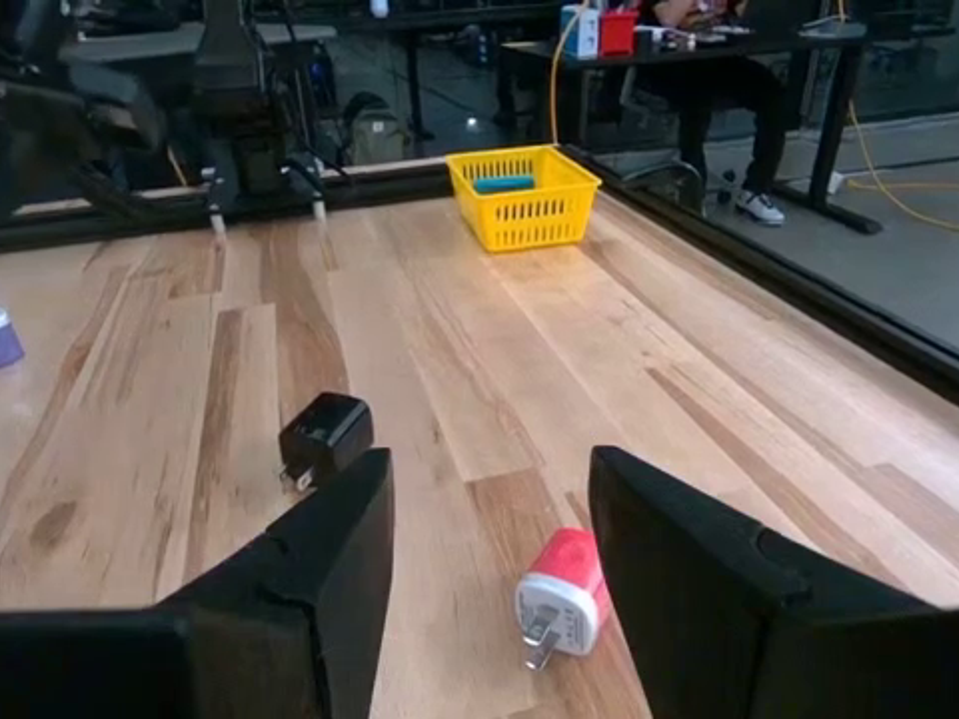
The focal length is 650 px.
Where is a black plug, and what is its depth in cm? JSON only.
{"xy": [324, 438], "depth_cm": 30.9}
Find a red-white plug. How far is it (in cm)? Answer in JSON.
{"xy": [560, 596], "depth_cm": 22.0}
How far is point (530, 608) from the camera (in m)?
0.23
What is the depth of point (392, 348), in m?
0.45
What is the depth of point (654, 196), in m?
0.68
